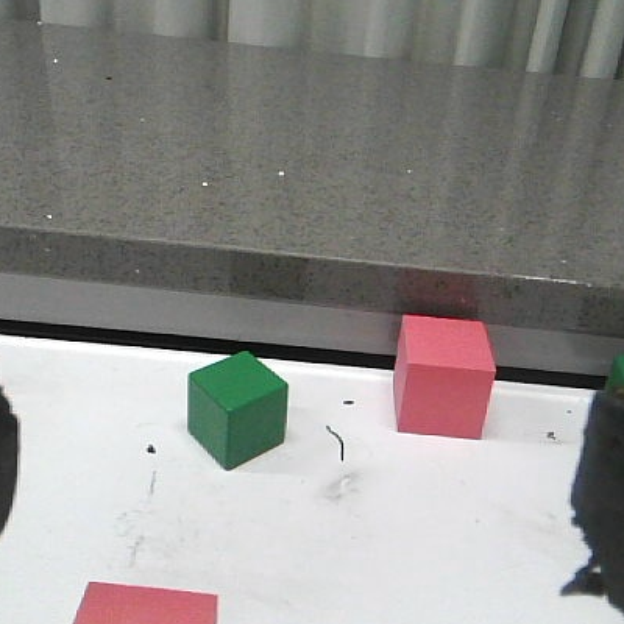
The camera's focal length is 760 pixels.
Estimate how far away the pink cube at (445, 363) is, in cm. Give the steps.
Physical size ≈ 8.1 cm
Endpoints: (439, 433), (450, 319)
Size in pixels = sqrt((450 - 439)^2 + (433 - 319)^2) = 115 px
Distance = focal length * physical size / size in pixels = 760 * 8.1 / 115 = 53.5 cm
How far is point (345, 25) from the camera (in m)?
1.11
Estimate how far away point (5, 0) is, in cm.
111.7
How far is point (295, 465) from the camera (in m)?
0.50
